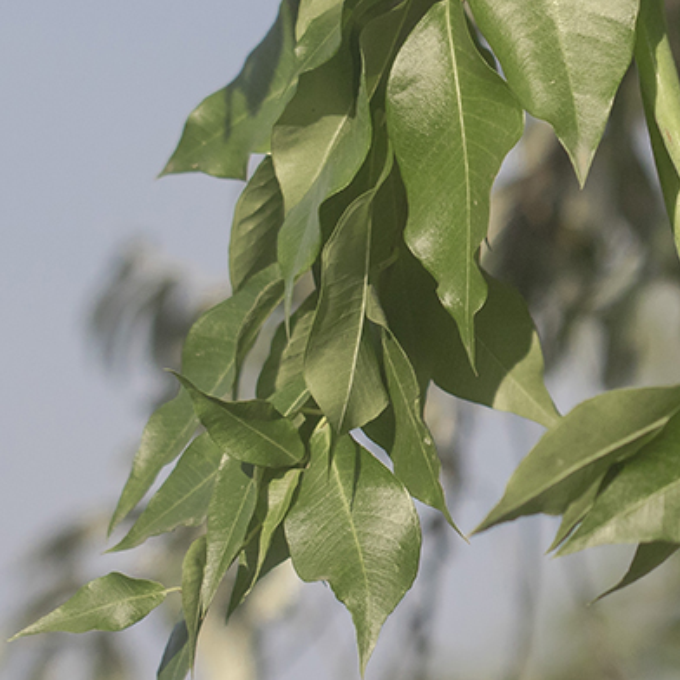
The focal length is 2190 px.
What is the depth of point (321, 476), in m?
0.518
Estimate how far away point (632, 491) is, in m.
0.483
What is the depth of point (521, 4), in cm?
49.5
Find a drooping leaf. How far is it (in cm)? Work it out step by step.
Position in the image: (450, 153)
Edges: (446, 0), (470, 358)
Size in pixels = √((470 − 446)² + (358 − 0)²) = 359 px
Actual size ≈ 8.2 cm
Distance = focal length × actual size ÷ size in pixels = 2190 × 8.2 ÷ 359 = 50.0 cm
